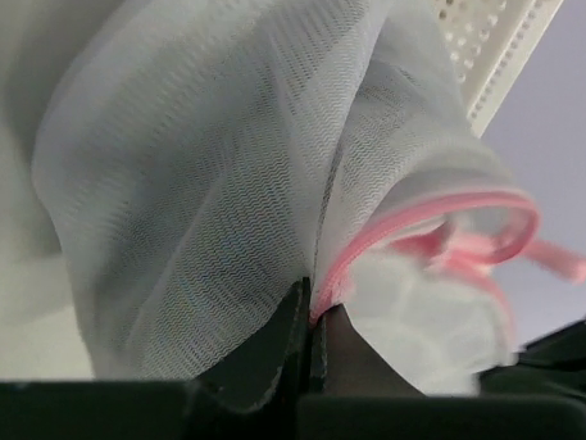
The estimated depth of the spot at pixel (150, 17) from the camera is 0.160 metres.
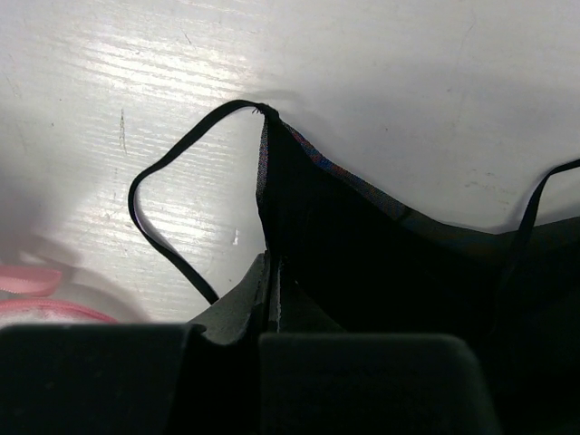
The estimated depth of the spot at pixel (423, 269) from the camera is 0.181 metres.
